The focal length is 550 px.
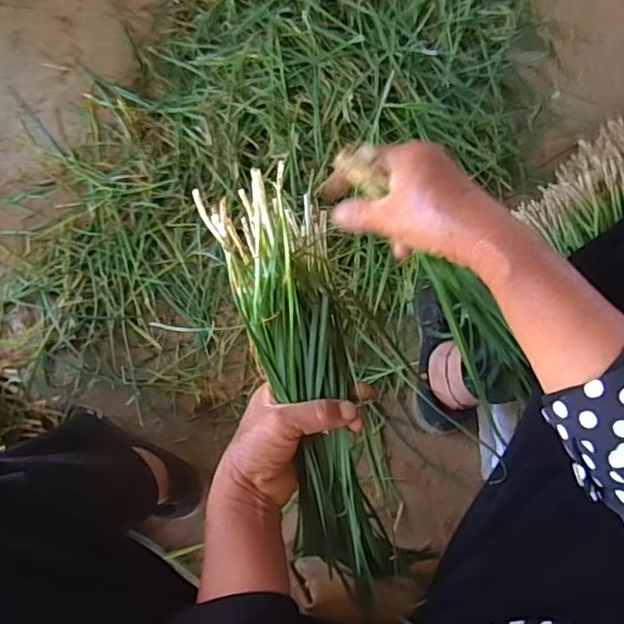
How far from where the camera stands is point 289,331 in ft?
1.366

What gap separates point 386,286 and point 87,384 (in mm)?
450

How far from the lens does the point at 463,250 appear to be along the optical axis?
1.127 ft

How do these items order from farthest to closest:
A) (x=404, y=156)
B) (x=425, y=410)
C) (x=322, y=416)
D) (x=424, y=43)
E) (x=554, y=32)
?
(x=554, y=32) > (x=424, y=43) > (x=425, y=410) > (x=322, y=416) > (x=404, y=156)

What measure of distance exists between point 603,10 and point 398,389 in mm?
724

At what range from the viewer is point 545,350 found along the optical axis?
0.330 meters

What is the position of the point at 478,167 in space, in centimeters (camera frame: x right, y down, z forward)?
(24.9, -21.5, 82.7)

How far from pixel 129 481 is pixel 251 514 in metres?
0.257

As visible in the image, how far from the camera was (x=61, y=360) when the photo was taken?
791 mm

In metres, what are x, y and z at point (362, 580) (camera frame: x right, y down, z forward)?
(0.039, 0.210, 0.424)

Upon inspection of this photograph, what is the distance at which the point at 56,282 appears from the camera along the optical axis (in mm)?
809

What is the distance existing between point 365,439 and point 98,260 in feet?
1.538

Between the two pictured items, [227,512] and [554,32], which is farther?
[554,32]

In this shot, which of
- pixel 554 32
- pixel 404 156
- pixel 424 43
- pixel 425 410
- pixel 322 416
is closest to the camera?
pixel 404 156

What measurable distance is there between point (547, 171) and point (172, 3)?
0.673 metres

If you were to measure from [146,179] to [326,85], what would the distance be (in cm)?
31.1

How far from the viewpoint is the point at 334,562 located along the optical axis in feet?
1.415

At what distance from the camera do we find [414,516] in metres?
0.742

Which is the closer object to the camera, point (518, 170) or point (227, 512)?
point (227, 512)

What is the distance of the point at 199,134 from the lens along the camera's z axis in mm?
857

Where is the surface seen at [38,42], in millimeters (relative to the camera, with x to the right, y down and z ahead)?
(-459, -453, 930)

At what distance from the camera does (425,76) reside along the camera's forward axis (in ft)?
2.646

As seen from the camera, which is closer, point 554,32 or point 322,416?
point 322,416
